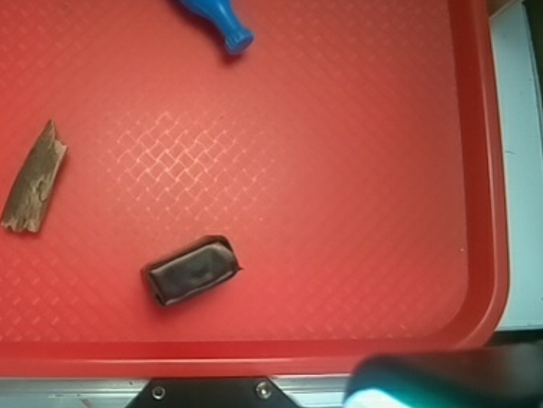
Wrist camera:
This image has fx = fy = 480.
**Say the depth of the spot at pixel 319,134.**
Approx. 11.9 inches

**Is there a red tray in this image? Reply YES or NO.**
YES

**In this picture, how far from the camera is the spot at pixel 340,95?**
Approx. 12.2 inches

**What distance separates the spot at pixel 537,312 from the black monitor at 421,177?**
No black monitor visible

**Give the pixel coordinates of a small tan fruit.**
Not found

